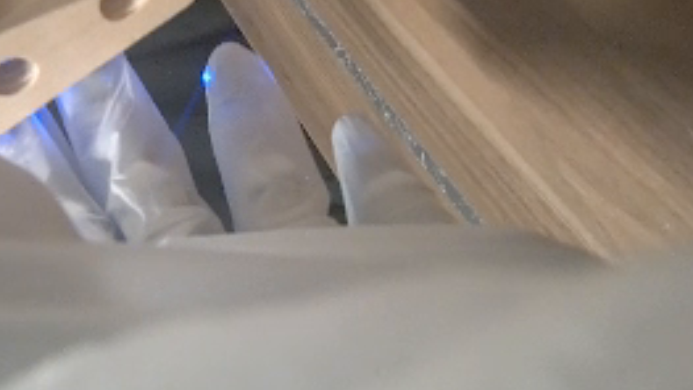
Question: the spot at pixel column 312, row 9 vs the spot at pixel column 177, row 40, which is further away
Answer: spot at pixel column 177, row 40

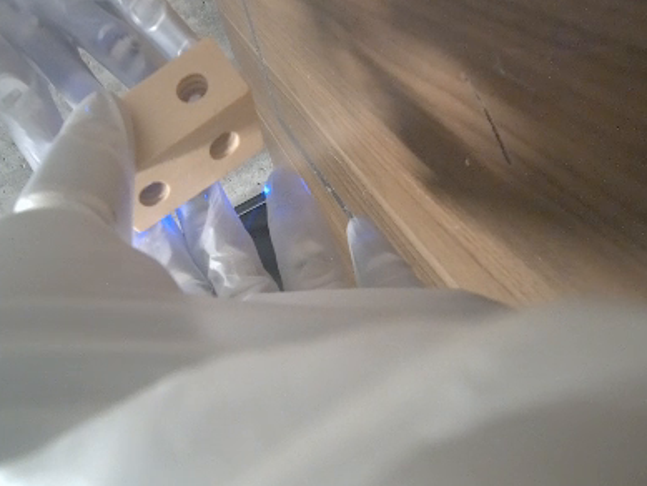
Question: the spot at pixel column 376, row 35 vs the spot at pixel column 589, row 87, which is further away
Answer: spot at pixel column 376, row 35

